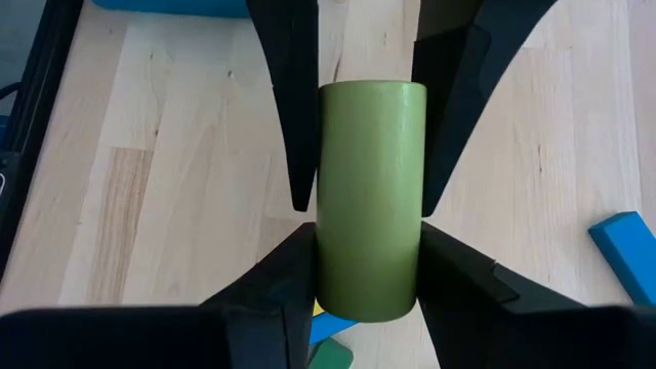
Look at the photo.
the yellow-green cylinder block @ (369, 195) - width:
27 mm
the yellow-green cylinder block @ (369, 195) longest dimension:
61 mm
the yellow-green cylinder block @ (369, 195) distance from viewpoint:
82 mm
